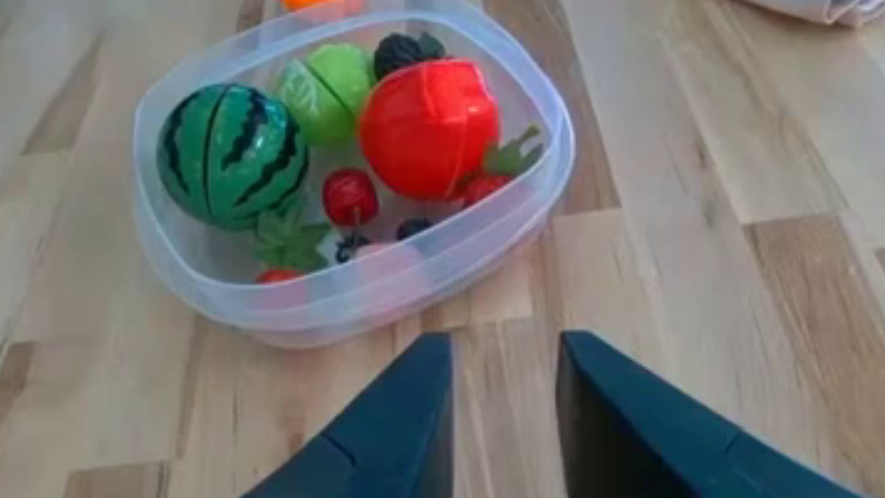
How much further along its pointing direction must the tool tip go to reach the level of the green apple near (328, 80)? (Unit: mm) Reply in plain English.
The forward offset of the green apple near (328, 80) from the gripper's fingertips along the tool axis is 233 mm.
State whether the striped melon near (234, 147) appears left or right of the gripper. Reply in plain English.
To line up with the striped melon near (234, 147), the gripper must shift left.
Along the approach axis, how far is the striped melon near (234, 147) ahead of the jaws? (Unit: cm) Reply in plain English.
Counting only the direction the gripper points, the striped melon near (234, 147) is ahead of the jaw tips by 19.9 cm.
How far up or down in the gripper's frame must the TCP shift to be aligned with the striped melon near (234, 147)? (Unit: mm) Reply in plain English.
For the arm to point straight at the striped melon near (234, 147), its up/down shift in the end effector's frame is 21 mm down.
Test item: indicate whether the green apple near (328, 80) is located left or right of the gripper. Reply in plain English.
To line up with the green apple near (328, 80), the gripper must shift left.
